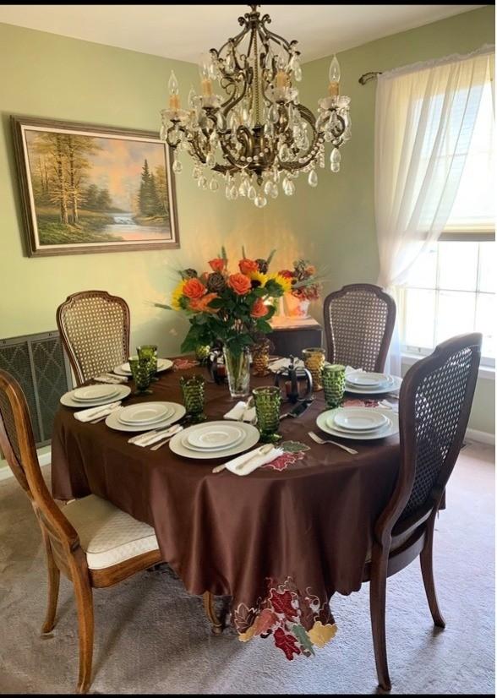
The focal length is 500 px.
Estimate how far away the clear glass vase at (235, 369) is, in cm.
203.7
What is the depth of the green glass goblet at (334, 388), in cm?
189.5
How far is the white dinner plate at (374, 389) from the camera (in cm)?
206.8
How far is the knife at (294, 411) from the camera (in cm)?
190.8
